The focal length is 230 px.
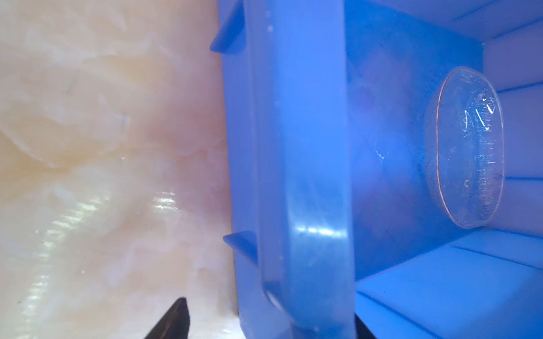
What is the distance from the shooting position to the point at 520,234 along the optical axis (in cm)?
26.6

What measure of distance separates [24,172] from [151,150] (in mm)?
51

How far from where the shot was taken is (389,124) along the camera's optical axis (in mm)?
207

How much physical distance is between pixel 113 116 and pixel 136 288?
84 millimetres

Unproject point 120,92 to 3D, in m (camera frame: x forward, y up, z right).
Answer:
(0.114, 0.036, -0.076)

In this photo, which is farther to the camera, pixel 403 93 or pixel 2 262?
pixel 403 93

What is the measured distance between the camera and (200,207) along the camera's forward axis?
0.134 meters

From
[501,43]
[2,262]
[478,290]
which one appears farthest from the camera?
[501,43]

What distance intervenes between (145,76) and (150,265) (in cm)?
9.3

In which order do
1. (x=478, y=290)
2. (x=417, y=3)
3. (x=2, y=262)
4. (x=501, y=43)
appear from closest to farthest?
1. (x=2, y=262)
2. (x=478, y=290)
3. (x=417, y=3)
4. (x=501, y=43)

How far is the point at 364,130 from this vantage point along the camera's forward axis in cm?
19.1

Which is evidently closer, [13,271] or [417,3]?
[13,271]

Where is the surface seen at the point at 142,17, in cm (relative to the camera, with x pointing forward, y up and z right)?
(11.9, 7.3, -6.7)

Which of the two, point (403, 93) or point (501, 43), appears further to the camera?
point (501, 43)

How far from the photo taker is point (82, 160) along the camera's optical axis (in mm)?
106

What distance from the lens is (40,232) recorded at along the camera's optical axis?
98 millimetres

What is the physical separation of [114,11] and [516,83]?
14.57 inches

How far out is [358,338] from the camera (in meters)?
0.070

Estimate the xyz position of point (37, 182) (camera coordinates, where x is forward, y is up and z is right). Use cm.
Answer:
(9.8, -0.6, -10.4)

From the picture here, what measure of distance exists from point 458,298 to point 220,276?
0.534 ft

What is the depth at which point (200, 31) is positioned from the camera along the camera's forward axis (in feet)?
0.439

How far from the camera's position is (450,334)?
0.438ft
